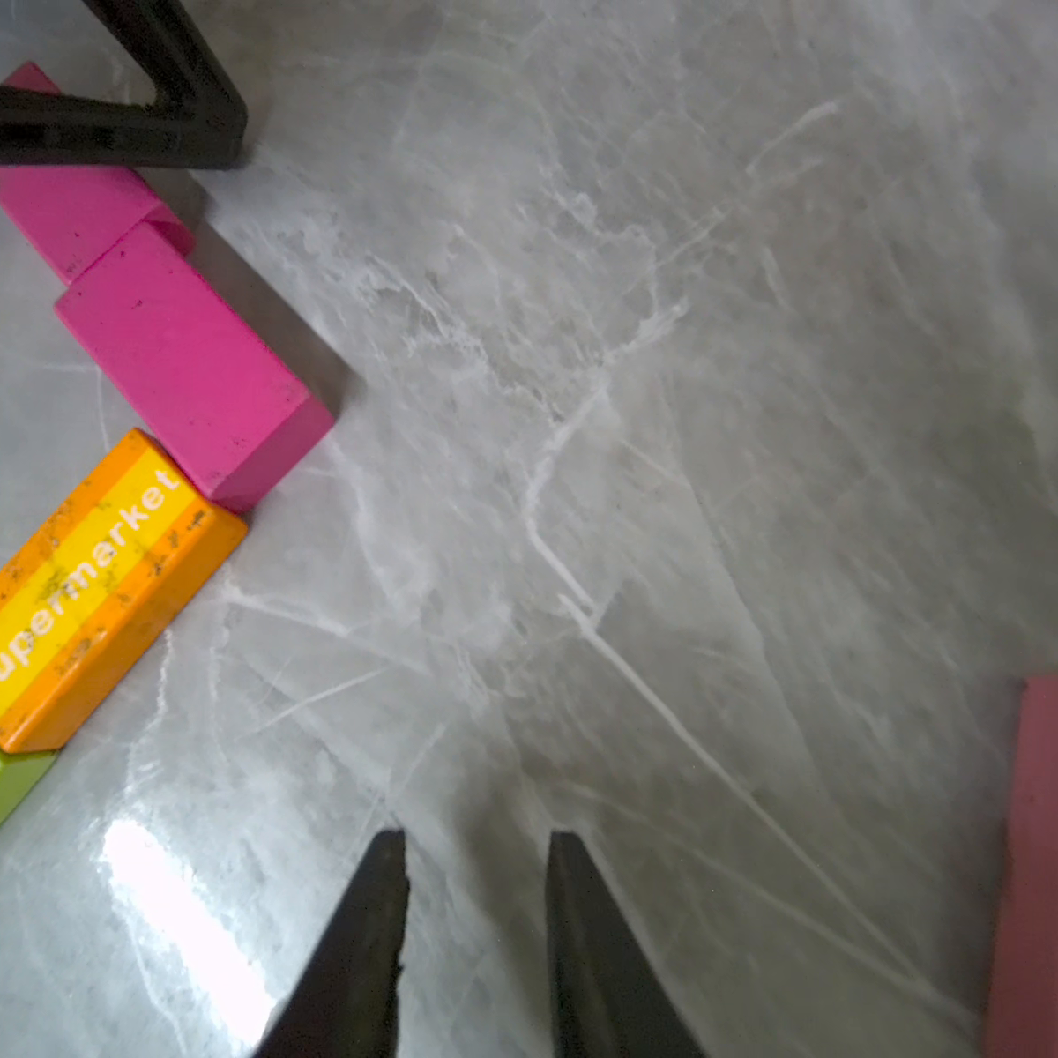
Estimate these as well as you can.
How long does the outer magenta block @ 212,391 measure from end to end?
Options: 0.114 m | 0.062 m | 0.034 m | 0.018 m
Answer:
0.062 m
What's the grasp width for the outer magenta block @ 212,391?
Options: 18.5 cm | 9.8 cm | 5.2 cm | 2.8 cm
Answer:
2.8 cm
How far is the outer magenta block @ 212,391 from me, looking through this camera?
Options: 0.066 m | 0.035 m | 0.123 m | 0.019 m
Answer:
0.123 m
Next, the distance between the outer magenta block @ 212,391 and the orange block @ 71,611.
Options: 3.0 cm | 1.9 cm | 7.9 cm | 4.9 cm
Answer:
4.9 cm
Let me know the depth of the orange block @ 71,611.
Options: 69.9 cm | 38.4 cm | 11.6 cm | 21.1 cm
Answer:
11.6 cm
